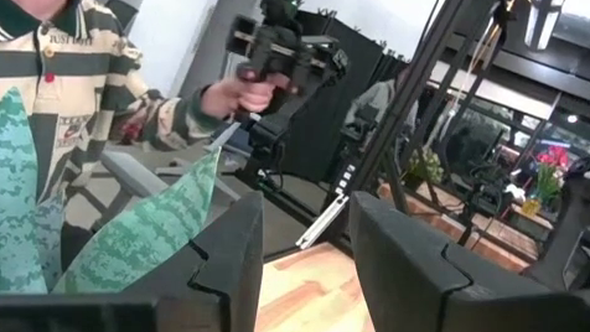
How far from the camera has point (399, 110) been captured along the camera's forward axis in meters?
0.800

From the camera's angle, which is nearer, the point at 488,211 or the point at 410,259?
the point at 410,259

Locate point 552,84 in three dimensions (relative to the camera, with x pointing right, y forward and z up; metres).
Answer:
(2.655, 4.202, 0.843)

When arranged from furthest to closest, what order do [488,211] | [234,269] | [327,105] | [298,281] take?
1. [327,105]
2. [488,211]
3. [298,281]
4. [234,269]

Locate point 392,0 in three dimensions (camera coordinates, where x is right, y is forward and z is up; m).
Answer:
(1.018, 4.166, 1.737)

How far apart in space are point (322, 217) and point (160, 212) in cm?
64.3

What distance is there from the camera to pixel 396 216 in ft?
0.293

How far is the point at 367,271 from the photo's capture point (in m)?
0.092

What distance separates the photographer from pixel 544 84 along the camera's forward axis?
423.2 cm

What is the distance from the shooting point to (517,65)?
4.301 m

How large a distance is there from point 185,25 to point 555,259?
4.079 m

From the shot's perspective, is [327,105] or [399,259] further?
[327,105]

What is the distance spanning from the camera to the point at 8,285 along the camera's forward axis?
146mm

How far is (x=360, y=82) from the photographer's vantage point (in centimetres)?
406.4

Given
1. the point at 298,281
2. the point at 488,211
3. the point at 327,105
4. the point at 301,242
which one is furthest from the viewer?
the point at 327,105

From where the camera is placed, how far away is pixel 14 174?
0.139 meters

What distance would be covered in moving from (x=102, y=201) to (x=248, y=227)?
2.447 metres

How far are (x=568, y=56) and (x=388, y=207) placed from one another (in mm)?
5006

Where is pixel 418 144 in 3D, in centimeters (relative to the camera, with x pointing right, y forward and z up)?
(58.3, 193.7, 10.6)

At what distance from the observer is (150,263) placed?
18.5 cm

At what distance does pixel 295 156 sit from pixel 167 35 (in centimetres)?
183.0

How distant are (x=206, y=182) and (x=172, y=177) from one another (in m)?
2.783
